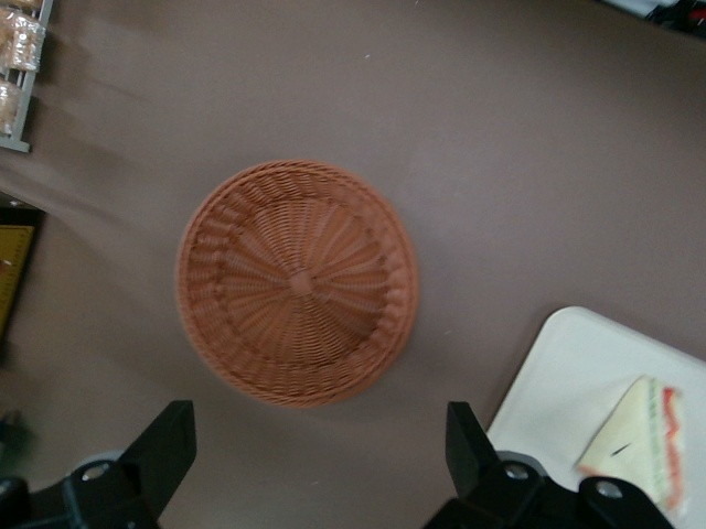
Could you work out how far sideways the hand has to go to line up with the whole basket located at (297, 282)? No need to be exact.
Left by 0.06 metres
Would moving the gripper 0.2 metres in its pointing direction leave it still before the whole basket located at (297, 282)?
Yes
